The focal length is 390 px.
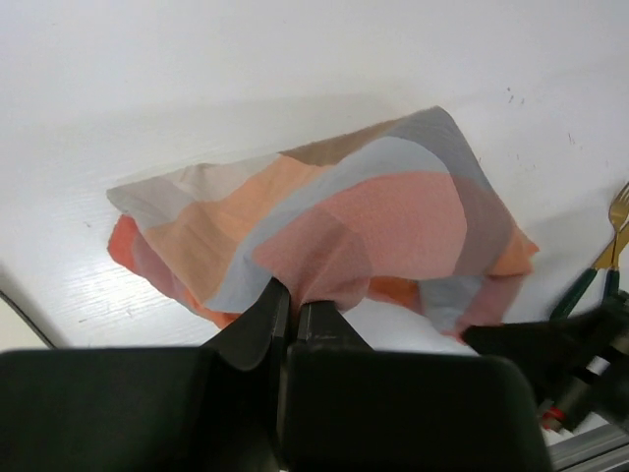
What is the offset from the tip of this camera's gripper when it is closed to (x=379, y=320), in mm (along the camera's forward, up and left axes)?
(257, -68, -75)

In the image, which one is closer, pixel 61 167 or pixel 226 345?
pixel 226 345

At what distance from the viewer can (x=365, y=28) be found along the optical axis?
412 mm

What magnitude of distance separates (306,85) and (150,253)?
0.230m

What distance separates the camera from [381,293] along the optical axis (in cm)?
39.9

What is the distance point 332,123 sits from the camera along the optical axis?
1.318 ft

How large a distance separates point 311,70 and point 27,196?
311mm

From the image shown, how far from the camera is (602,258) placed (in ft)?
1.486

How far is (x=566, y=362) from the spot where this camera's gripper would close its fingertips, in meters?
0.232

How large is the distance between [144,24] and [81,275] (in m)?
0.263

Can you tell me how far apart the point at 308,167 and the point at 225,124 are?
0.320ft

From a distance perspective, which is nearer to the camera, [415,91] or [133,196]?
[133,196]

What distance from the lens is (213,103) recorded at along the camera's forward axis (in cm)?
39.3

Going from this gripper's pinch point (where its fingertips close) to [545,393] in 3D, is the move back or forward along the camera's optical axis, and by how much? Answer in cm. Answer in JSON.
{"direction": "forward", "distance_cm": 12.7}

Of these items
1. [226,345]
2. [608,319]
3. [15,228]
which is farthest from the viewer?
[15,228]

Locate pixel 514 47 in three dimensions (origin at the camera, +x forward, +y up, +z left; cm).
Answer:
(43.8, 22.0, -22.9)

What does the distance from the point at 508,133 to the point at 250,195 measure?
30.2 cm

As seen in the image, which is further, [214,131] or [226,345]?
[214,131]

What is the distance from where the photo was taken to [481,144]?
1.420 ft

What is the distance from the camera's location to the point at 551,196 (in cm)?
44.6

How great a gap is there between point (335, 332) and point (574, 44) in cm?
53.0

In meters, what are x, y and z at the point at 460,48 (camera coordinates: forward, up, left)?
(0.427, 0.213, -0.163)

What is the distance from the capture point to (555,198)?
447mm

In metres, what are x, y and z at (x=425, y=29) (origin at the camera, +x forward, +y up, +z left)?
(0.421, 0.230, -0.121)

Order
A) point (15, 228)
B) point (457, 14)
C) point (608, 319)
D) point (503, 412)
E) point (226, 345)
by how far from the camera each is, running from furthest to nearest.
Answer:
1. point (457, 14)
2. point (15, 228)
3. point (608, 319)
4. point (226, 345)
5. point (503, 412)

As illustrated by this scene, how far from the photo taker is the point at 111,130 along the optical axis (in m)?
0.386

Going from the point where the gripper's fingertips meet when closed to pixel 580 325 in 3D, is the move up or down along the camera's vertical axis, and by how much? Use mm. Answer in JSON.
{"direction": "down", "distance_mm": 44}
